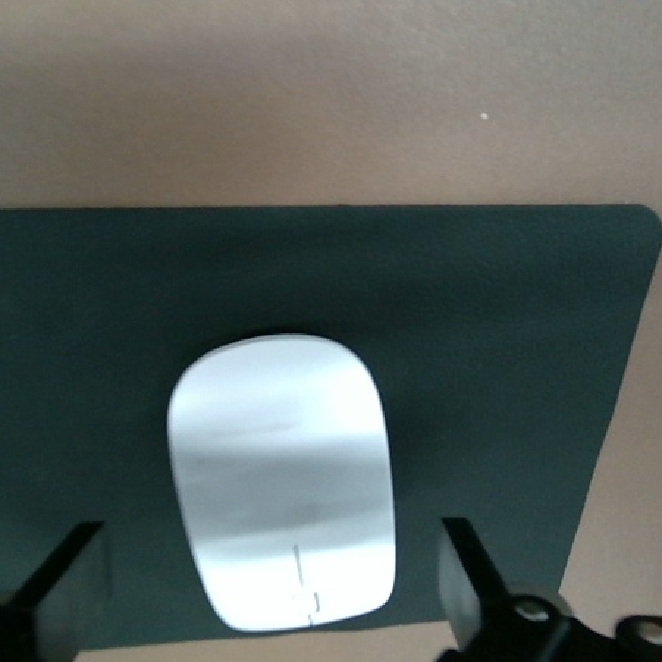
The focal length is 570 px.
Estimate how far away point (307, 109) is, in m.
0.13
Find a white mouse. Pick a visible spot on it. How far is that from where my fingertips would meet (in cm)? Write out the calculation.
Where the fingertips would meet: pixel (277, 531), depth ≈ 16.4 cm
White mouse: pixel (281, 471), depth ≈ 15.3 cm
Ahead = object depth - fingertip depth = 15.3 - 16.4 = -1.1 cm
Right of the fingertips ≈ 0.2 cm
Down from the fingertips ≈ -2.0 cm
Straight-line distance = sqrt(ahead^2 + right^2 + down^2) = sqrt((-1.1)^2 + 0.2^2 + (-2.0)^2) = 2.3 cm
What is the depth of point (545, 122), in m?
0.14
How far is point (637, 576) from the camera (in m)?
0.22
